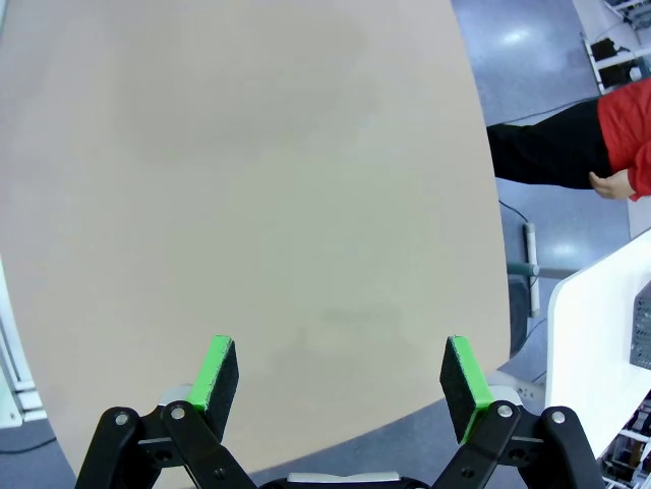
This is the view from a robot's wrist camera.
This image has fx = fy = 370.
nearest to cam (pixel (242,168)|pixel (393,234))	Pixel (242,168)
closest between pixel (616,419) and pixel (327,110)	Pixel (327,110)
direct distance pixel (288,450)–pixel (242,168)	11.9 inches
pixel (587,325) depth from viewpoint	24.1 inches
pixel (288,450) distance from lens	14.5 inches
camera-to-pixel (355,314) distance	15.5 inches
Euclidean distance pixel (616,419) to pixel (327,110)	44.1 inches
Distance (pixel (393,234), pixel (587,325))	20.8 inches
